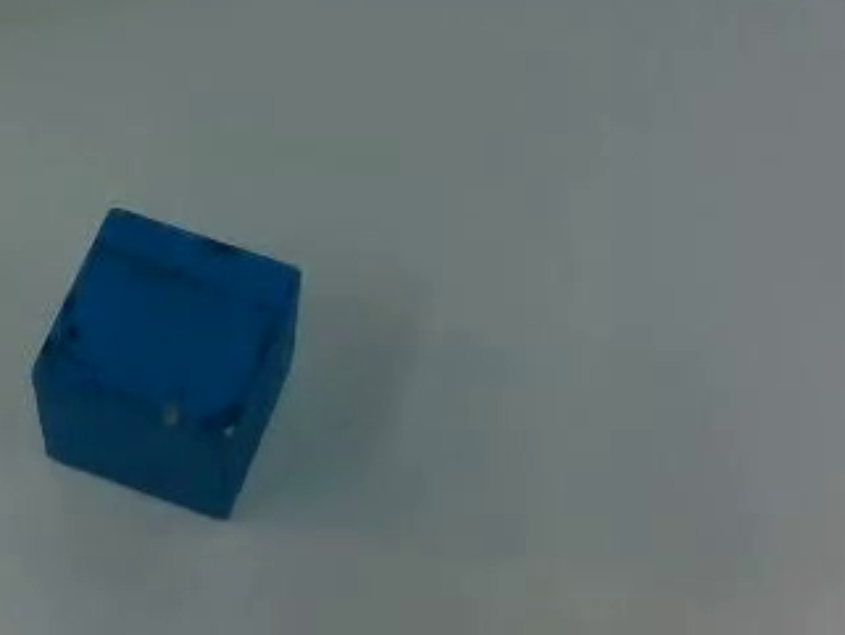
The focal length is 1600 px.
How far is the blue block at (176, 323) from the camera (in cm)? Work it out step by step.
True size ≈ 6.6 cm
Edge pixels: (119, 482), (208, 237)
Size in the image = √((208 − 119)² + (482 − 237)²) = 261 px
Depth = focal length × true size ÷ size in the image = 1600 × 6.6 ÷ 261 = 40.5 cm
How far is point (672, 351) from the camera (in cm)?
43.1
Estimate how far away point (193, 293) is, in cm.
37.8
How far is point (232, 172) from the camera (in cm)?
45.4
